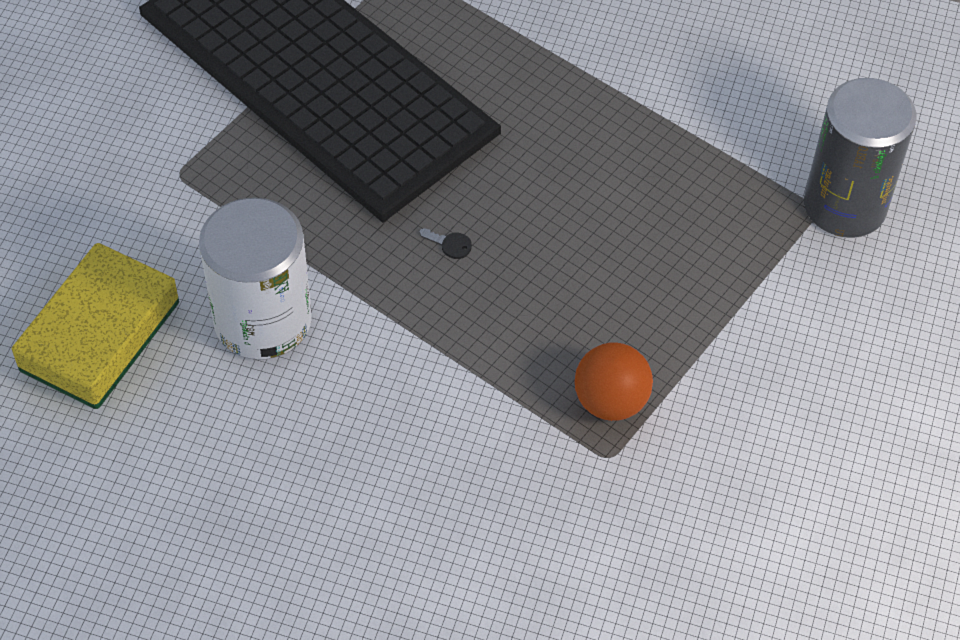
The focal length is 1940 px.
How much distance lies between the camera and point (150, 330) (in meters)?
1.446

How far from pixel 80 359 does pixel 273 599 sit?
232mm

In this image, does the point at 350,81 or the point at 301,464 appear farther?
the point at 350,81

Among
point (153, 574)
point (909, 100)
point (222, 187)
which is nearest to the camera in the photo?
point (153, 574)

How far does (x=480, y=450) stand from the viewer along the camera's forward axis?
1.407m

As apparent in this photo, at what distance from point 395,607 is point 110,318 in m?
0.307

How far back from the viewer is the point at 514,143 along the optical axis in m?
1.564

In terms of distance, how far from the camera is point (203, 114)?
1.577 m

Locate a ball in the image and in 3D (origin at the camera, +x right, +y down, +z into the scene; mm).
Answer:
[613,381], at (95, 44, 1379)

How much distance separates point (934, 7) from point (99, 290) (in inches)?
29.33

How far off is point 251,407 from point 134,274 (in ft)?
0.448

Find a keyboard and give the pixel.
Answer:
[333, 91]

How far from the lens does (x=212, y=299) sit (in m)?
1.405

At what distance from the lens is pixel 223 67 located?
5.203 ft

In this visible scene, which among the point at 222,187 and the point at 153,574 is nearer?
the point at 153,574

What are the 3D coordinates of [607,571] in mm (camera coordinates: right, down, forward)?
(89, 176, 1355)

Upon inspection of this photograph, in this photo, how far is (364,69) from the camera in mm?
1583

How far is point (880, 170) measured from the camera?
1.442 metres

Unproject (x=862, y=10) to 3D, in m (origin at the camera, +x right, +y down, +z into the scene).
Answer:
(0.326, -0.264, 1.650)
